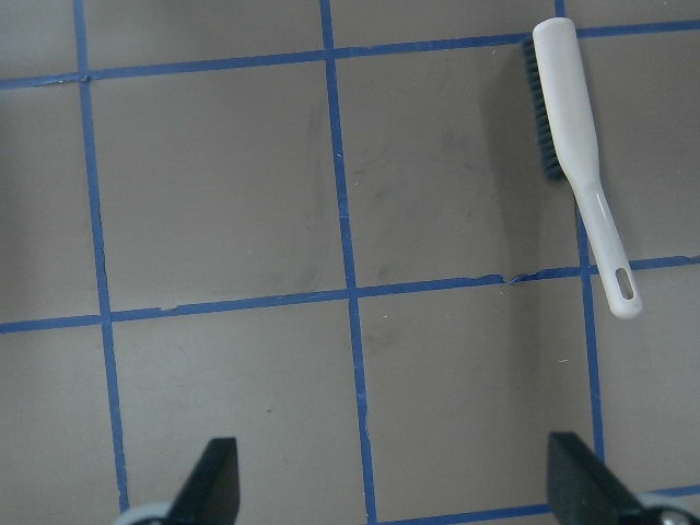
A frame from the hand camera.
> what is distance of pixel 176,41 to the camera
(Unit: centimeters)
~50.1 cm.
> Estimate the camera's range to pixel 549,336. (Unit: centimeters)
~51.7 cm.
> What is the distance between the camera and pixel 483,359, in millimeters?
~515 mm.
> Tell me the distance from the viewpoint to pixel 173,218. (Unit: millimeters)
~504 mm.
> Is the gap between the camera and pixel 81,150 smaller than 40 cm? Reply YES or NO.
NO.
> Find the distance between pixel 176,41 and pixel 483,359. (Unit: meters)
~0.444 m.
